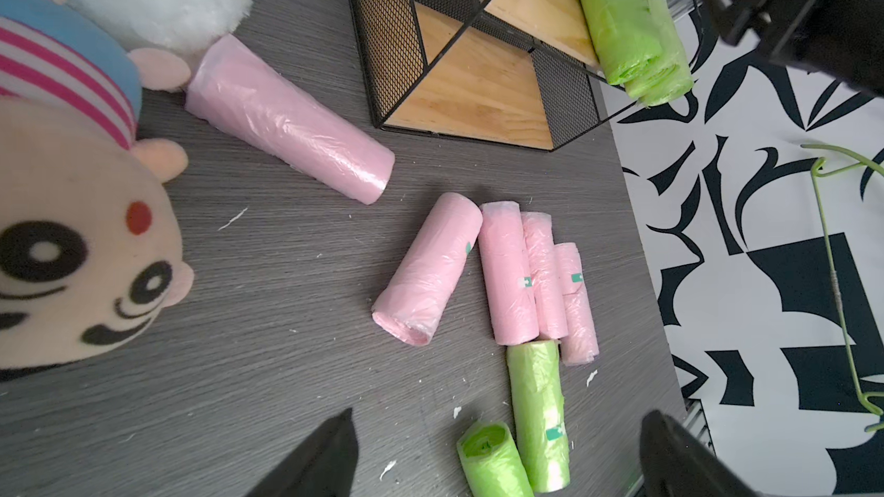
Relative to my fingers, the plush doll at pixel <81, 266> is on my left.
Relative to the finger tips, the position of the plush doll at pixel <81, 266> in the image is higher.
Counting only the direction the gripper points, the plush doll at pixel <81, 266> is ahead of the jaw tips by 6 cm.
